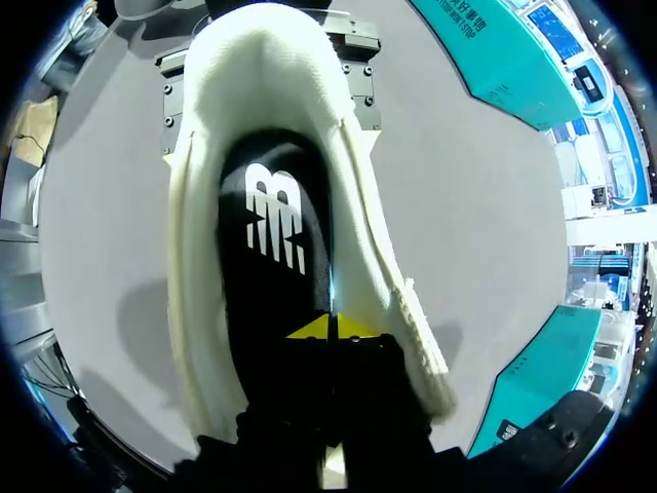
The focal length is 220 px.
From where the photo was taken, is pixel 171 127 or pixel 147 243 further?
pixel 147 243

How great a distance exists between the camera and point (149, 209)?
12.3 cm

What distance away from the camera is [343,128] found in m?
0.061

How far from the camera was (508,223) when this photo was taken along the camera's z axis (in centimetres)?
21.0

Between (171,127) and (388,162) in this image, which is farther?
(388,162)

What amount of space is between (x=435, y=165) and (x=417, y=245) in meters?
0.080

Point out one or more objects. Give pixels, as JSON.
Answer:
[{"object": "black insole", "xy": [272, 222]}]

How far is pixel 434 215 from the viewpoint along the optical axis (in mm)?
179

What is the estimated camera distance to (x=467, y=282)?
187 millimetres

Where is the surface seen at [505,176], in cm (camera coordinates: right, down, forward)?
(22.9, -8.0, 21.3)

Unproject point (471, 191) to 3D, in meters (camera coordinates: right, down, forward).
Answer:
(0.146, -0.048, 0.193)

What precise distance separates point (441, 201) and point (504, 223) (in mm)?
115

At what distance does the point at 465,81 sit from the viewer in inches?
8.21

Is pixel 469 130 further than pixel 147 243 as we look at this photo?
Yes

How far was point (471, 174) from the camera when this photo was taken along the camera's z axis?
0.638ft

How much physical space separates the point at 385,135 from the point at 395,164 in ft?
0.093

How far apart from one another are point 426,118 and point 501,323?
265 mm

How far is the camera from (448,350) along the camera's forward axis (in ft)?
0.592
